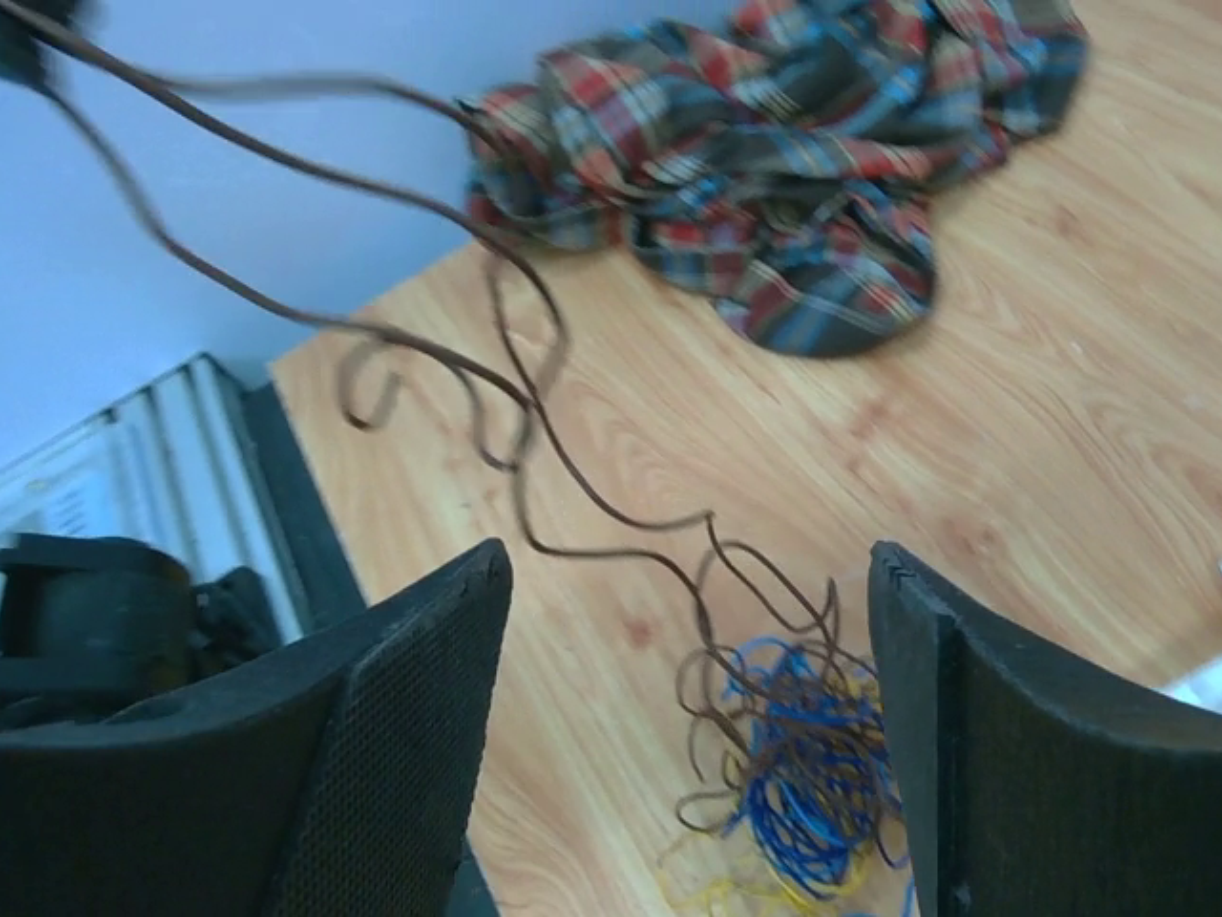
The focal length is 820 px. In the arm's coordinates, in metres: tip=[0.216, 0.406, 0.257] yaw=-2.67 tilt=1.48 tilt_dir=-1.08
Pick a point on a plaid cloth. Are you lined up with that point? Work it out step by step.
Plaid cloth: at (745, 148)
Spot straight below the gripper: (817, 821)
Gap right in the picture ~ -0.015 m
Gap up in the picture ~ 0.357 m
Picture right, in the arm's axes = (cos(yaw), sin(yaw)) = (cos(-2.67), sin(-2.67)) = (-0.891, -0.454)
Picture up, in the arm's axes = (-sin(yaw), cos(yaw)) = (0.454, -0.891)
Move = gap right * picture right + gap up * picture up = -0.015 * (-0.891, -0.454) + 0.357 * (0.454, -0.891) = (0.175, -0.311) m
New position = tip + move = (0.216, 0.406) + (0.175, -0.311) = (0.391, 0.095) m
Distance to move = sqrt(0.175**2 + (-0.311)**2) = 0.357 m
Lined up (within 0.02 m)? 0.357 >= 0.02, so no
